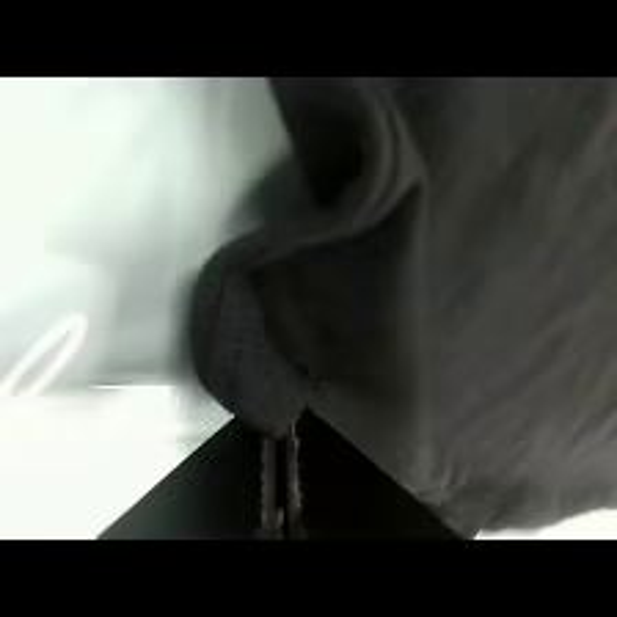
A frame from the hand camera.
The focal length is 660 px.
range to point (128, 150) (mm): 122
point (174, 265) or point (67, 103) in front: point (67, 103)
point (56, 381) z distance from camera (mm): 144
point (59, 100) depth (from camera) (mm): 111
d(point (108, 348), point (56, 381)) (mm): 13
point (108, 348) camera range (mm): 146
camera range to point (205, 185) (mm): 135
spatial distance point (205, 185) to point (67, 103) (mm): 33
